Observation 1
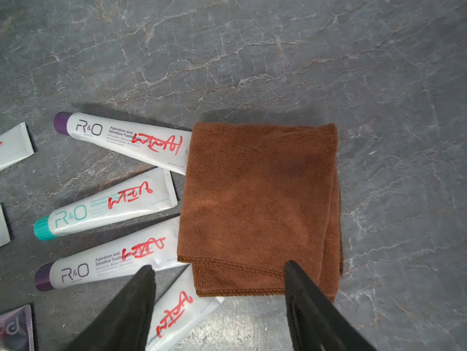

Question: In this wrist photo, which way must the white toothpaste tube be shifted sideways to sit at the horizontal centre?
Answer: Right

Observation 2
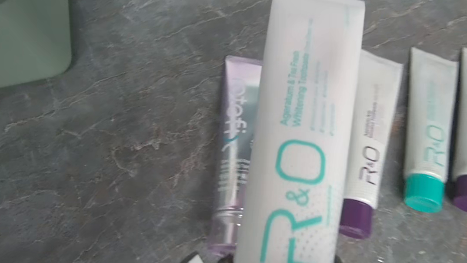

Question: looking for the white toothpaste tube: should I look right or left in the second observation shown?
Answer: Right

